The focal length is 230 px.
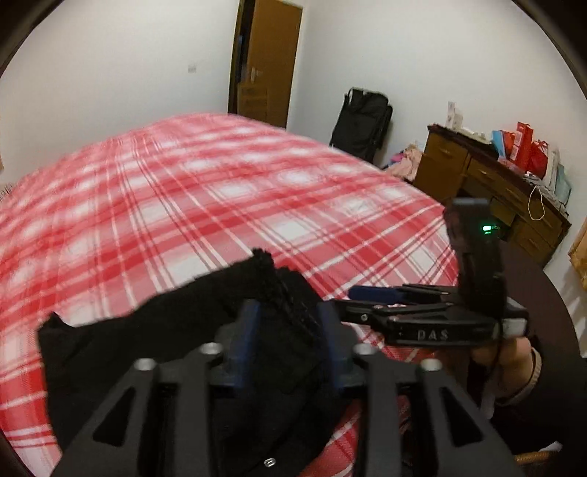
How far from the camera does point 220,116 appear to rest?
1123 mm

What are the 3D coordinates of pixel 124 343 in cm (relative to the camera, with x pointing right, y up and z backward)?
(-16.0, -9.2, -16.6)

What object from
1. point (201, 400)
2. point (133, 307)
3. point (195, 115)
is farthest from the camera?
point (195, 115)

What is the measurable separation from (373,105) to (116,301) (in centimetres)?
230.1

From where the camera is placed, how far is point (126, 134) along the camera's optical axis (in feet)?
2.881

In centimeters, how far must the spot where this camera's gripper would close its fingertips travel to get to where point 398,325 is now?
8.6

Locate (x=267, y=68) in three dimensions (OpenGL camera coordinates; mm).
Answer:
(-210, 1991, -1844)

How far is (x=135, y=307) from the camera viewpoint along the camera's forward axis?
0.218 m

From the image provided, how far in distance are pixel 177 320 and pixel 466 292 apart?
27.0 cm

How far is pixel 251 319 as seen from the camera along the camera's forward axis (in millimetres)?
104

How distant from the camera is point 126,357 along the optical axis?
0.156 m

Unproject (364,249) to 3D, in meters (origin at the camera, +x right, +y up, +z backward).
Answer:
(0.124, 0.002, -0.344)

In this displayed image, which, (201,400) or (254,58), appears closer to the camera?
(201,400)

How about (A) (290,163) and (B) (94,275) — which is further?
(A) (290,163)

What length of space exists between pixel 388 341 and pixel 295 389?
91 mm

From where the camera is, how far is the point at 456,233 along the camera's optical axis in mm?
160

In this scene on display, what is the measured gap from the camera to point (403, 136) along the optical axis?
169.4 centimetres

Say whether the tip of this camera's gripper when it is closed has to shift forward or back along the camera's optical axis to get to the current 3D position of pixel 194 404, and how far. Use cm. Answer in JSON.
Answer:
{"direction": "back", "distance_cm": 8.1}

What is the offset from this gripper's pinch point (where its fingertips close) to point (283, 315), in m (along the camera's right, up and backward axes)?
(-0.003, -0.031, -0.092)

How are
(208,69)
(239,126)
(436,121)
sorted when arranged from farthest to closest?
(208,69) > (436,121) > (239,126)

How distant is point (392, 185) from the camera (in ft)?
1.871

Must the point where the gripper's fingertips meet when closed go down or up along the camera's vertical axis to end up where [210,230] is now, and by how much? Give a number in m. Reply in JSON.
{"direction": "up", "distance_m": 0.066}

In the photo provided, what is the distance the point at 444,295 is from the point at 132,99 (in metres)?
2.347

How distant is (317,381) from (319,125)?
276.7cm

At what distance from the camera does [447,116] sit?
122.2 cm

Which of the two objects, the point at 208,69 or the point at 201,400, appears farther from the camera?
the point at 208,69

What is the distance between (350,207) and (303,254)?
185 mm
